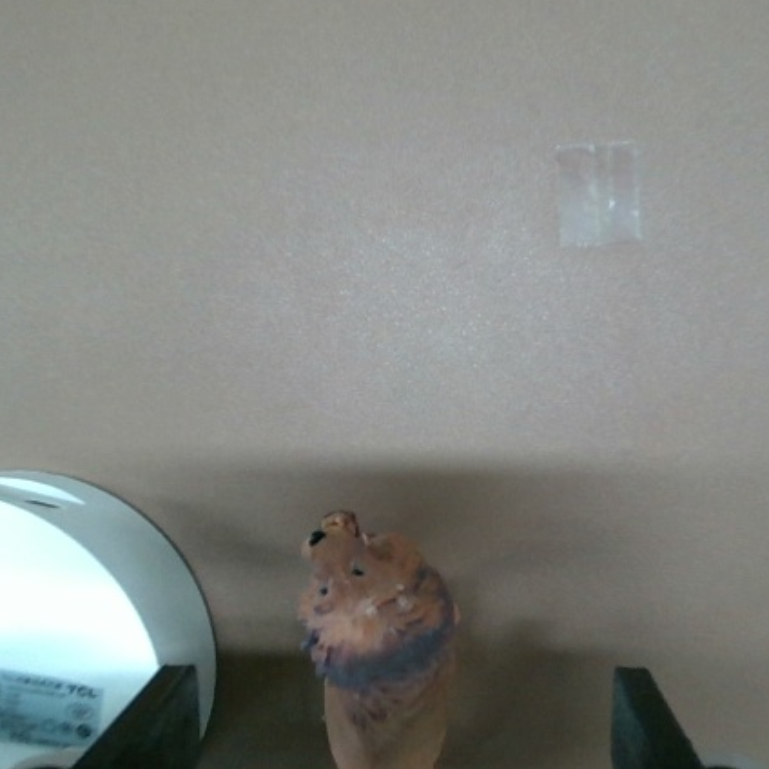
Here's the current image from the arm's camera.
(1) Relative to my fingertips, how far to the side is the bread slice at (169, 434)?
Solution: I don't see any bread slice in this image.
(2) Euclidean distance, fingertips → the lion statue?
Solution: Measured at the fingertips, my distance to the lion statue is 2.3 cm.
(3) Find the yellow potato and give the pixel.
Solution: I can't see the yellow potato here.
